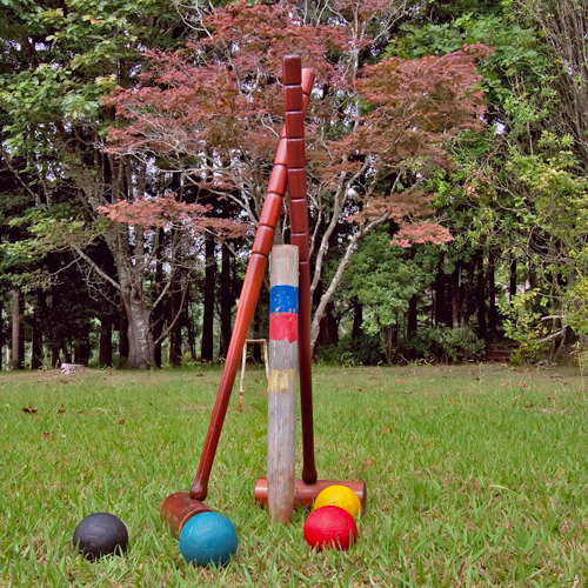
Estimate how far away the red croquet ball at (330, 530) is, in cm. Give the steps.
Endpoints: (303, 527), (357, 527)
True span ≈ 18.2 cm
Span in pixels = 357 - 303 = 54 px
Focal length ≈ 580 px
Depth = focal length × true span / span in pixels = 580 × 18.2 / 54 = 195.5 cm
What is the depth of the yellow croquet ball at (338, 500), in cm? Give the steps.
Endpoints: (314, 500), (361, 509)
True span ≈ 18.6 cm
Span in pixels = √((361 - 314)² + (509 - 500)²) = 48 px
Depth = focal length × true span / span in pixels = 580 × 18.6 / 48 = 224.8 cm
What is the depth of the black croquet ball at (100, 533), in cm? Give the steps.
Endpoints: (73, 536), (128, 536)
True span ≈ 18.6 cm
Span in pixels = 128 - 73 = 55 px
Depth = focal length × true span / span in pixels = 580 × 18.6 / 55 = 196.1 cm
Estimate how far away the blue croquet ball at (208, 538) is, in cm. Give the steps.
Endpoints: (179, 538), (237, 538)
True span ≈ 18.8 cm
Span in pixels = 237 - 179 = 58 px
Depth = focal length × true span / span in pixels = 580 × 18.8 / 58 = 188.0 cm
